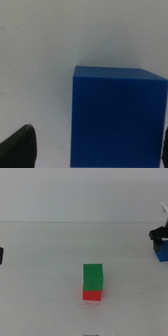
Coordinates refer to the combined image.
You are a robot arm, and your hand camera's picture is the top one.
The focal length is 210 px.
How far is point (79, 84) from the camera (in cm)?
11.1
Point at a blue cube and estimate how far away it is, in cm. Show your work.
Pixel: (119, 116)
Opposite edges: (71, 116), (164, 119)
Size in pixels = sqrt((164 - 71)^2 + (119 - 116)^2) = 93 px
Real size: about 5.2 cm
Distance = focal length * real size / size in pixels = 210 * 5.2 / 93 = 11.7 cm
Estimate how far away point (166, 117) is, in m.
0.169
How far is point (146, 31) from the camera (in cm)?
15.8
